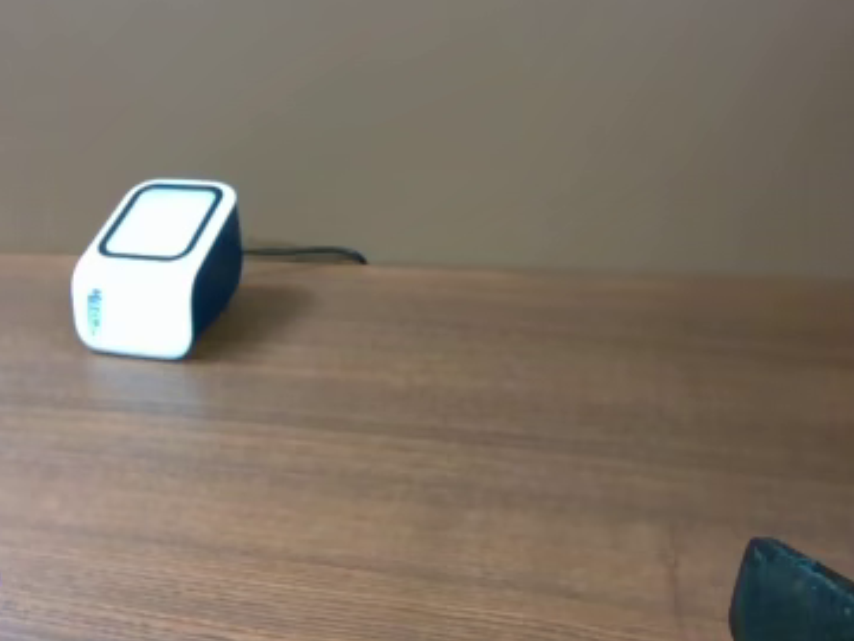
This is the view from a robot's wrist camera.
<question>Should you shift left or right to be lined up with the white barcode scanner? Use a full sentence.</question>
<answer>The lateral correction needed for the white barcode scanner is to the left.</answer>
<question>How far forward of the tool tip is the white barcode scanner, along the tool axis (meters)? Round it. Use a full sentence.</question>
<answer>The gripper's remaining advance to be level with the white barcode scanner is 0.39 m.</answer>
